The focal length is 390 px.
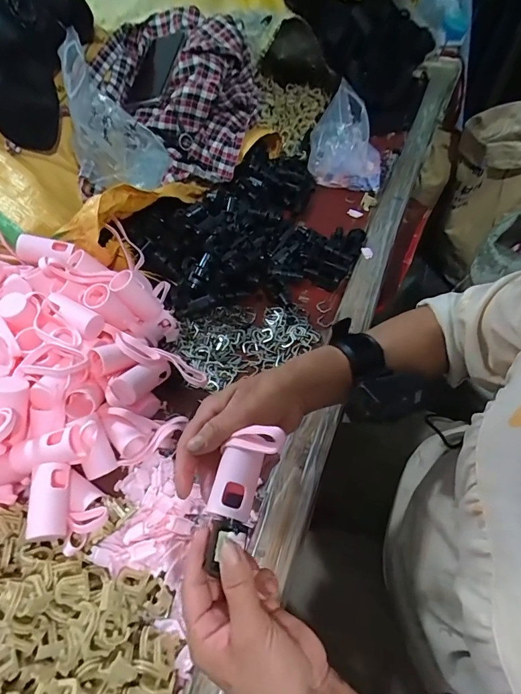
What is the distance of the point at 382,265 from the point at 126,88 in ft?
1.719

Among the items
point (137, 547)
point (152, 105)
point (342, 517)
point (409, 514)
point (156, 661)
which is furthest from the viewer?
point (152, 105)

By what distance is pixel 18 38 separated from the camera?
1.609 feet

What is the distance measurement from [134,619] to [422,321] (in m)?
0.365

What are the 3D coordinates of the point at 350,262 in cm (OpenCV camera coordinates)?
(13.3, -12.6, 58.3)

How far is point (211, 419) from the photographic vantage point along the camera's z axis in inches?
11.82

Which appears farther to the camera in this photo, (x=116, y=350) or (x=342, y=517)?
(x=342, y=517)

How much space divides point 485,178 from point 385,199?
0.663m

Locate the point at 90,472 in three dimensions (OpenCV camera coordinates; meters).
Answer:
(-0.169, 0.125, 0.392)

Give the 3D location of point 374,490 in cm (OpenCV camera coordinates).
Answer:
(16.6, 21.0, 57.6)

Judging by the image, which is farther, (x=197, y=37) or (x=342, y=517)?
(x=197, y=37)

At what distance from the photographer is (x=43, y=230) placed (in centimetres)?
50.9

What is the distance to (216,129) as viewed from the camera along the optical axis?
0.683 meters

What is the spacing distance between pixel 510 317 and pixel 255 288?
1.077ft

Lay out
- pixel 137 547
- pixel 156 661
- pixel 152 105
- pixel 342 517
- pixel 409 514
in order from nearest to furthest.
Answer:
pixel 156 661 < pixel 137 547 < pixel 409 514 < pixel 342 517 < pixel 152 105

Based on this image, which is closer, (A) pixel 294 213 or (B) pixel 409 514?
(B) pixel 409 514

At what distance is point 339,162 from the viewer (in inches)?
26.54

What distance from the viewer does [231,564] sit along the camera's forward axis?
25.2cm

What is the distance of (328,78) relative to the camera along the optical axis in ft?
2.828

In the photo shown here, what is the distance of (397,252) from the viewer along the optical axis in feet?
2.961

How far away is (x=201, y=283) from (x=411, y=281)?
1.160 metres

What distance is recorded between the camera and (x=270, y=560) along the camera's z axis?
34.7 cm

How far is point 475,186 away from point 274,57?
0.700 meters
